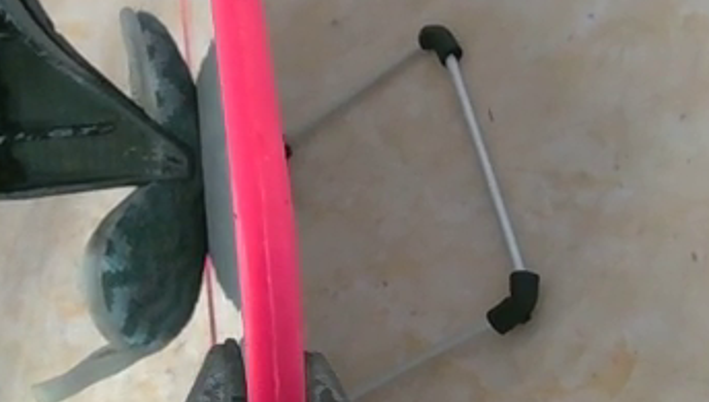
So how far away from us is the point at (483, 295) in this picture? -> 35.4 centimeters
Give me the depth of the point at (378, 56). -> 44.7 centimeters
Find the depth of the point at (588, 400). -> 31.0 centimeters
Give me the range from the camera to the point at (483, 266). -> 35.9 centimeters
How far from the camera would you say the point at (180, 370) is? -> 45.8 centimeters
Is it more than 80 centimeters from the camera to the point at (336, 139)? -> Nope
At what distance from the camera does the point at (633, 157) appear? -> 33.5 centimeters
